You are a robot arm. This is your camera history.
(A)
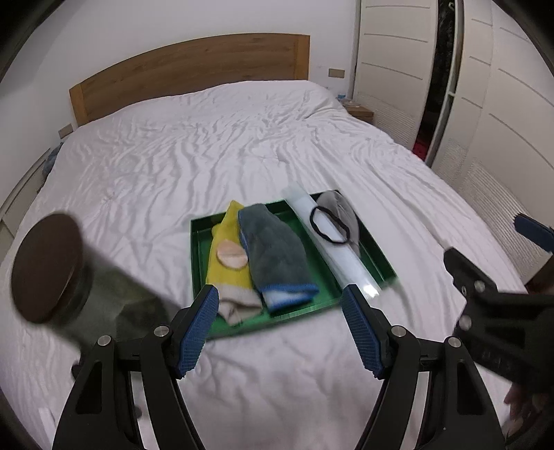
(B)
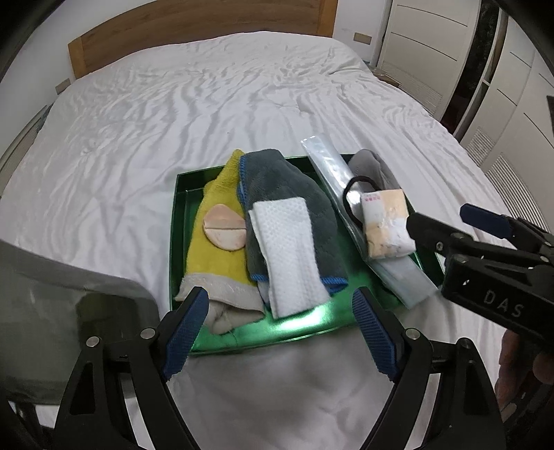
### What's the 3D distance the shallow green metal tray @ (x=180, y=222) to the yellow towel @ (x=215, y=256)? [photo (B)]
approx. 7.6cm

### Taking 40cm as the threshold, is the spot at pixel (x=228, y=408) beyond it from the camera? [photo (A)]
no

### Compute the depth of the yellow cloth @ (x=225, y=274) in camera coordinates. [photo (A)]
approx. 24.4cm

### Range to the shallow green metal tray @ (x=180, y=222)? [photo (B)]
approx. 20.2cm

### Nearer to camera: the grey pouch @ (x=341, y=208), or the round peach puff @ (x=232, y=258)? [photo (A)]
the round peach puff

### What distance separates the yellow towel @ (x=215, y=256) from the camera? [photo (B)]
approx. 15.6cm

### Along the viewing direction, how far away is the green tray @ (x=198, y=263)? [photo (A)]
approx. 28.3cm

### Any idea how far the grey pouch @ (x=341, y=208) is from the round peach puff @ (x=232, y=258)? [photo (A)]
approx. 18.9cm

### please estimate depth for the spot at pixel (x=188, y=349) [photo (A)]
approx. 6.7cm

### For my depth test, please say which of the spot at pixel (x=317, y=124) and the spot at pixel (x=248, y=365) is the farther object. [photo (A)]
the spot at pixel (x=317, y=124)

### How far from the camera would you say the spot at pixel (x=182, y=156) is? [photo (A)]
approx. 52.0cm

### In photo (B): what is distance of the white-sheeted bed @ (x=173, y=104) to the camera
approx. 38.6cm

